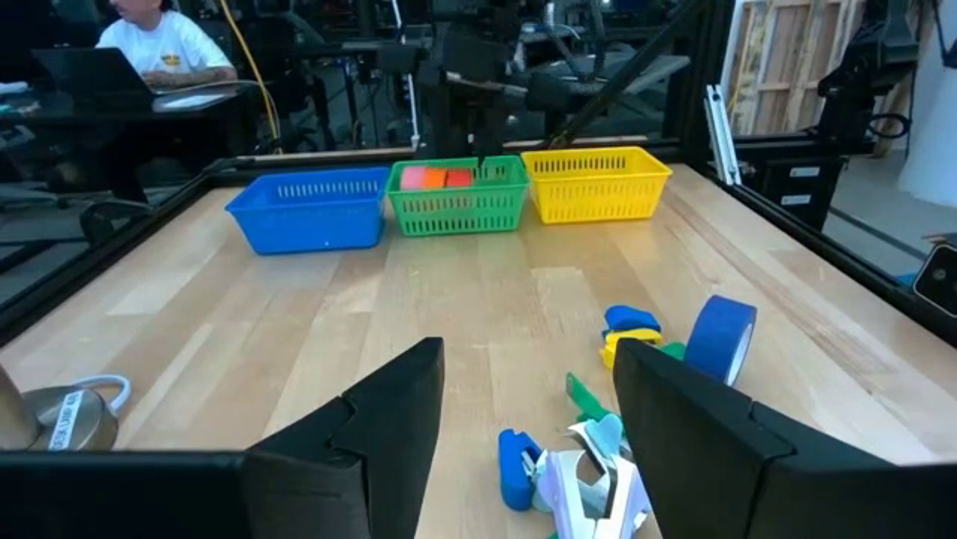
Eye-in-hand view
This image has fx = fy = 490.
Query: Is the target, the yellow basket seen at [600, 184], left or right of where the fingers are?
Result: right
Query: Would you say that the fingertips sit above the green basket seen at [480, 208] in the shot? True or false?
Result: false
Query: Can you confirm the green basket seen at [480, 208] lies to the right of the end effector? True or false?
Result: false
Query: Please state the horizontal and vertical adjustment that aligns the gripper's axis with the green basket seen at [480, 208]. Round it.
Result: left by 0.01m / down by 0.05m
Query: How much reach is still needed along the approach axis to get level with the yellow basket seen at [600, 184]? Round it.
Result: 0.42m
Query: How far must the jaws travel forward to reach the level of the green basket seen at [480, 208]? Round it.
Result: 0.40m
